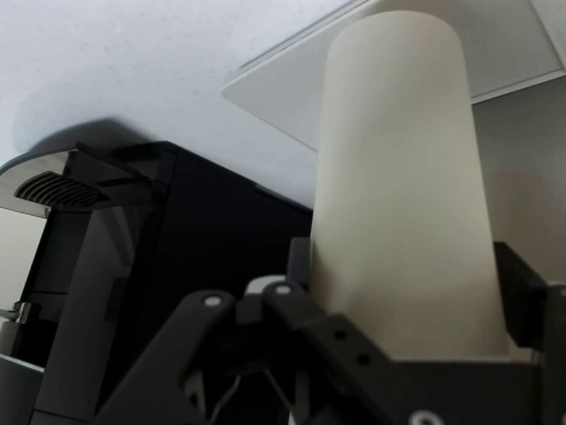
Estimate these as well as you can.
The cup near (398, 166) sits 0.147 m from the camera.
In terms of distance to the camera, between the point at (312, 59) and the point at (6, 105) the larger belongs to the point at (6, 105).
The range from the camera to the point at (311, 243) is 0.158 m.
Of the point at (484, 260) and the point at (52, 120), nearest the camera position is the point at (484, 260).
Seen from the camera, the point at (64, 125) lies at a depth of 0.414 m.
